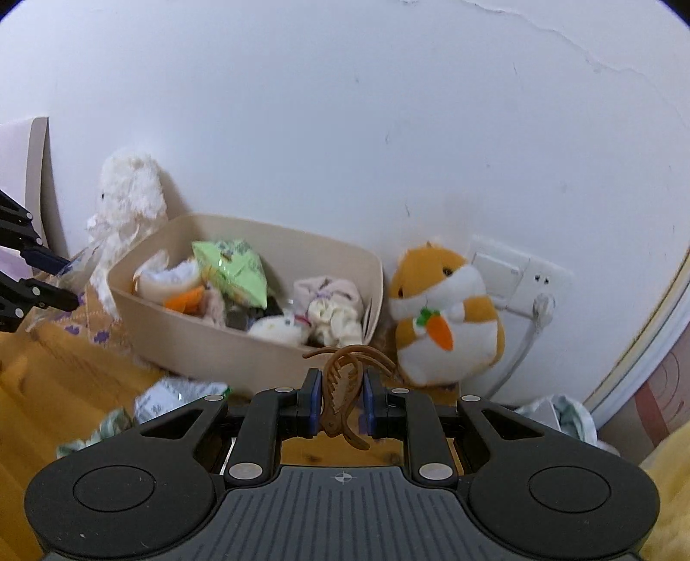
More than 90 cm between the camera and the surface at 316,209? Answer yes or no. no
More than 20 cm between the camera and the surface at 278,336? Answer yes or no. yes
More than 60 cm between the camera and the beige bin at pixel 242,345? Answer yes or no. no
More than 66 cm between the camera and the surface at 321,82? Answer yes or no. no
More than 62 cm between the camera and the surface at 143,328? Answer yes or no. no
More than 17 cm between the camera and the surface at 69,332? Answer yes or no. yes
